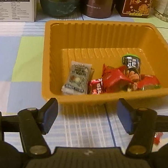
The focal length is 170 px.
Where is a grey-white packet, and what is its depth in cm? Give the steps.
Pixel: (76, 78)
Opposite edges: (67, 76), (88, 82)
Size in the image = sqrt((88 - 67)^2 + (82 - 76)^2) = 22 px
True size ≈ 4.0 cm
Distance from the camera = focal length * true size / size in the image = 170 * 4.0 / 22 = 30.9 cm
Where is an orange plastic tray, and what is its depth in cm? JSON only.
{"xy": [69, 30], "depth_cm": 37.8}
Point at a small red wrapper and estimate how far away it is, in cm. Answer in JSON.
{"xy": [158, 138], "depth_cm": 25.5}
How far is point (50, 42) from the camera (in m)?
0.31
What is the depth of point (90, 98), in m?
0.23
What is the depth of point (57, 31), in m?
0.37
